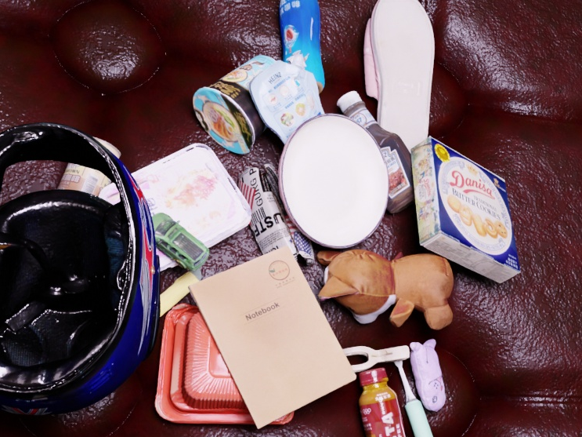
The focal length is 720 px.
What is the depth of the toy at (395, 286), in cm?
105.3
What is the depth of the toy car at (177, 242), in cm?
94.4
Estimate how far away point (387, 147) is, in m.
1.095
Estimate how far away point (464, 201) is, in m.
1.073
